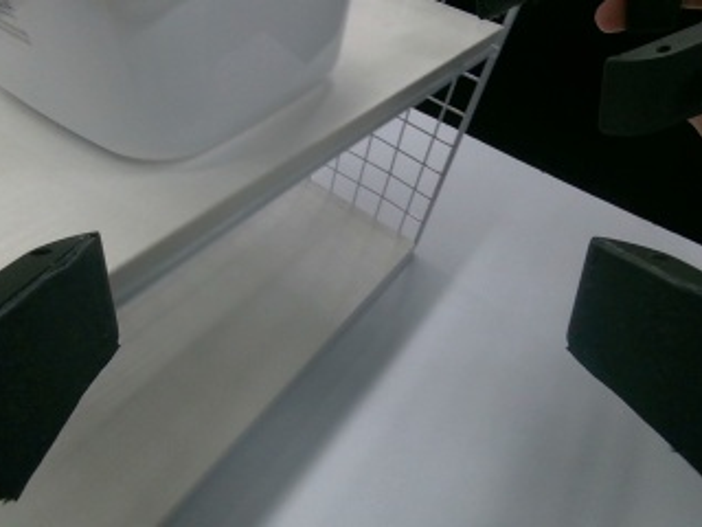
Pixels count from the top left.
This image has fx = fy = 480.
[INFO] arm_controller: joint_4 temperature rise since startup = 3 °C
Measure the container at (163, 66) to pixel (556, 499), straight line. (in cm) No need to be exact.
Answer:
~33 centimeters
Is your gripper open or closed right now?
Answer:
My gripper is open, with a wide gap between its two dark jaws.
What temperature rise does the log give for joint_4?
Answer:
The log gives a temperature rise of 3 °C for joint_4.
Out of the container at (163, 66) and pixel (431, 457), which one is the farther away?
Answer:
pixel (431, 457)
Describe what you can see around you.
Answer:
I'm looking down at a pale two-level shelf with a wire grid side, standing on a white surface. A smooth white container sits on the upper level, and the visible part of the lower level looks empty. The background is dark, and part of a hand and another dark gripper piece show at the top right.
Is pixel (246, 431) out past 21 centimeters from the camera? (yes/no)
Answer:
yes
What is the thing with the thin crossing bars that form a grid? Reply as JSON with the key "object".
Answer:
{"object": "wire mesh side panel of a shelf"}
